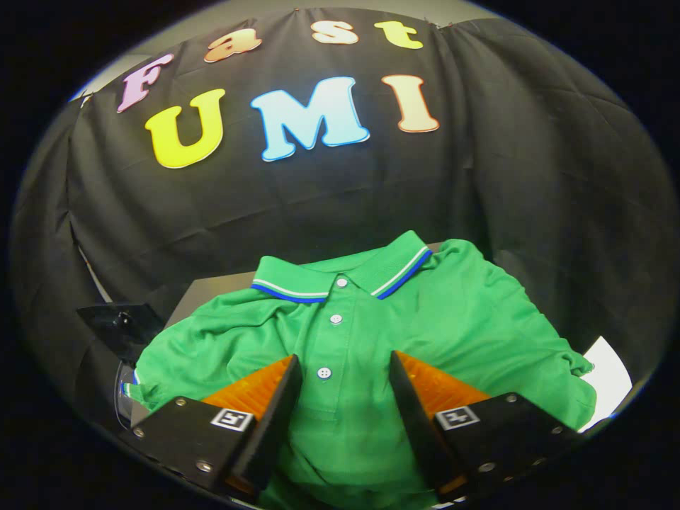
**distance from camera to pixel (195, 364) (centimetres)? Leave out the unit.**
13.5

**what depth is pixel (417, 100) at
Use centimetres. Leave out the unit.**
59.6

**Where in the image can you see the green polo shirt? If it isn't there, say "can't see it".**
(457, 319)

